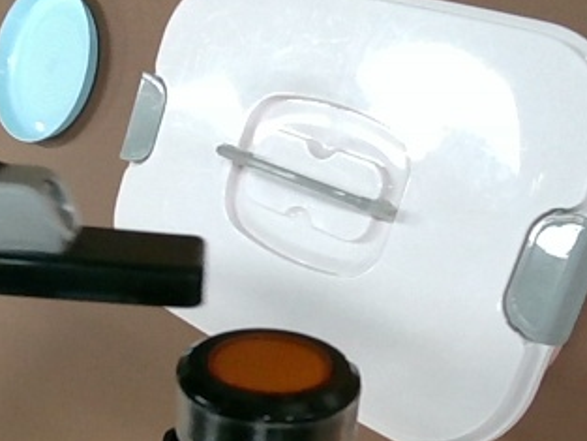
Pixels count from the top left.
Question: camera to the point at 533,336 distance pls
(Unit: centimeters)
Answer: 35.4 cm

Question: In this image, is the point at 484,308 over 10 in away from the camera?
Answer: yes

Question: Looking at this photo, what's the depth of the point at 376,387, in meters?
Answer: 0.407 m

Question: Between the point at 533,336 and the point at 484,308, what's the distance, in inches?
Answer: 1.2 in

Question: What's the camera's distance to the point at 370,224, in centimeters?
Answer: 41.8 cm

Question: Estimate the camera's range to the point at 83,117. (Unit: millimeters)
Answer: 815 mm

